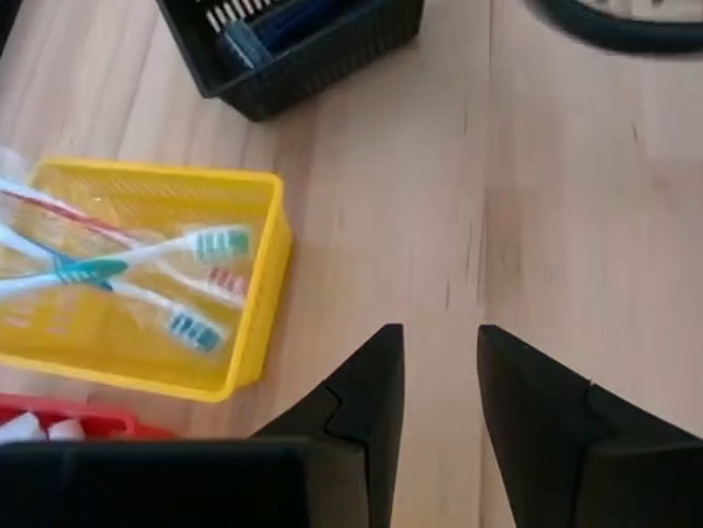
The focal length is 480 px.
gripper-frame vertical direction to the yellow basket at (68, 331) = down
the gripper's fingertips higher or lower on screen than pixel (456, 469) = higher
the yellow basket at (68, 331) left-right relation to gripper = left
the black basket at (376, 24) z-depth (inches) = 11.4
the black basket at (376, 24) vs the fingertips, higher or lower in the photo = higher
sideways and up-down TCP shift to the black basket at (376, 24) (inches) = left 1.0 and up 3.8
